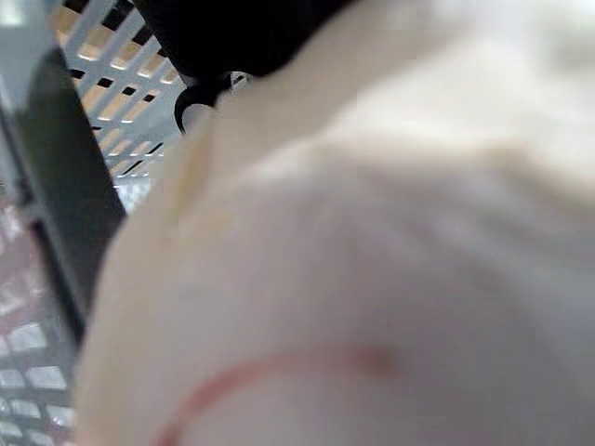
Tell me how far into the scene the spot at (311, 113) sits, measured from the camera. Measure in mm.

~84 mm

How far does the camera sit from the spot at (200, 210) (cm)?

~7.6 cm

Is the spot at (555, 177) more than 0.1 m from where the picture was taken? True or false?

false

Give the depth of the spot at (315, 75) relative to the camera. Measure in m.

~0.085 m

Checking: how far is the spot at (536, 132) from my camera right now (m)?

~0.073 m

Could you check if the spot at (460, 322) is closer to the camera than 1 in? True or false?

false

